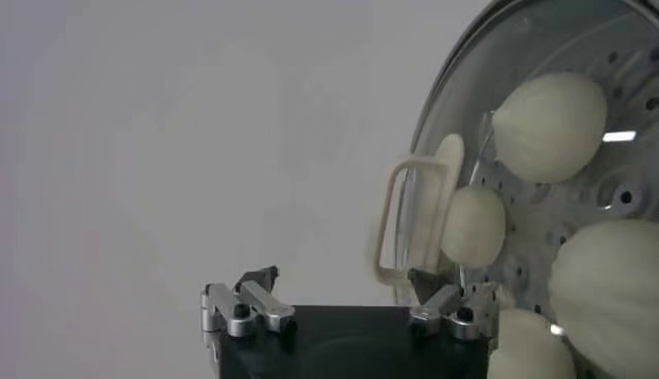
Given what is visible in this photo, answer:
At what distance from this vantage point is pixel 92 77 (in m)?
0.46

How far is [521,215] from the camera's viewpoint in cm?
26.3

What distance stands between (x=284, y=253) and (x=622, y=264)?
16.12 inches

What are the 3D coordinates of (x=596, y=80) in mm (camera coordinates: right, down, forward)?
(173, -72, 218)

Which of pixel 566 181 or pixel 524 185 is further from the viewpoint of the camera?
pixel 524 185

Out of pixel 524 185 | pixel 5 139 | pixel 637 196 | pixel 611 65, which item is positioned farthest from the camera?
pixel 5 139

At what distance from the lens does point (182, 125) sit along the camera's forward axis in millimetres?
471

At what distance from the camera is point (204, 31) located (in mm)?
466

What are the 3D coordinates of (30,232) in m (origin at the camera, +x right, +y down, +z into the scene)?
(-0.426, 0.057, 0.474)

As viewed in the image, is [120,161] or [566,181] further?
[120,161]

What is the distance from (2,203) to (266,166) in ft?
1.22

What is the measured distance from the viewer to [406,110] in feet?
1.65

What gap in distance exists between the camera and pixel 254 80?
47.7cm

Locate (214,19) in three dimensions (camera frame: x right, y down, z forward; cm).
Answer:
(-16.2, -23.9, 46.7)

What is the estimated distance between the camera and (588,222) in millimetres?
207

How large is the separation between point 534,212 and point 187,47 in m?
0.46

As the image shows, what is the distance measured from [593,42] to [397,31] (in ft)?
1.03

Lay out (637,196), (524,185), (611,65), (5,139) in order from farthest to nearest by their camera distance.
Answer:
1. (5,139)
2. (524,185)
3. (611,65)
4. (637,196)

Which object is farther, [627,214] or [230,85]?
[230,85]

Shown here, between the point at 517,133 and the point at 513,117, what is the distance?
0.01 metres

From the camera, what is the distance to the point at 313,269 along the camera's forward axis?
50.9 centimetres

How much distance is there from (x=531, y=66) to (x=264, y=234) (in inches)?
14.95

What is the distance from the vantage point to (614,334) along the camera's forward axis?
0.473ft
